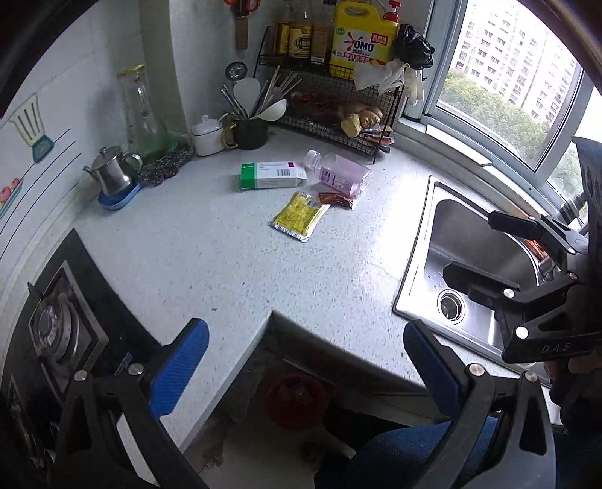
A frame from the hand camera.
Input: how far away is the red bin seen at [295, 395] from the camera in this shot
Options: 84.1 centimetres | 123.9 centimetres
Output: 84.1 centimetres
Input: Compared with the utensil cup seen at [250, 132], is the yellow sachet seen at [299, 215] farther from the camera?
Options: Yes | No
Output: No
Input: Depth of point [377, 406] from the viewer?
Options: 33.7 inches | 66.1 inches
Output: 33.7 inches
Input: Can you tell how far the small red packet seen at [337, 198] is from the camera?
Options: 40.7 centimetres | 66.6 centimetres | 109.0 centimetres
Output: 40.7 centimetres
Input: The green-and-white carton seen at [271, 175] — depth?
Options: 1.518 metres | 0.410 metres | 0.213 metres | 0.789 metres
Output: 0.410 metres
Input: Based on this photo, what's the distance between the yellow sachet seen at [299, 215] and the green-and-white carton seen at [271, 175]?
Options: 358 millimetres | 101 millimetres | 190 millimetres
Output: 101 millimetres
